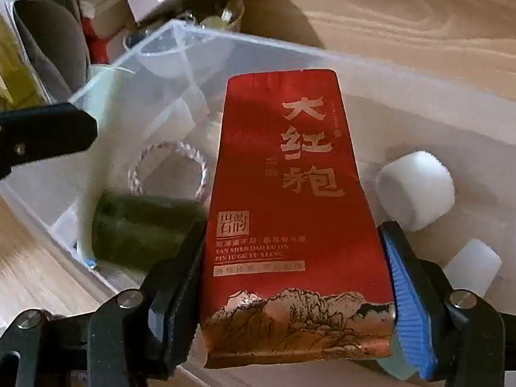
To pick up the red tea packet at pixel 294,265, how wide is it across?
The real width of the red tea packet at pixel 294,265 is roughly 5.1 centimetres.
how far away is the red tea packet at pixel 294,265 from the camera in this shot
Seen from the camera, the red tea packet at pixel 294,265 lies at a depth of 9.6 centimetres.
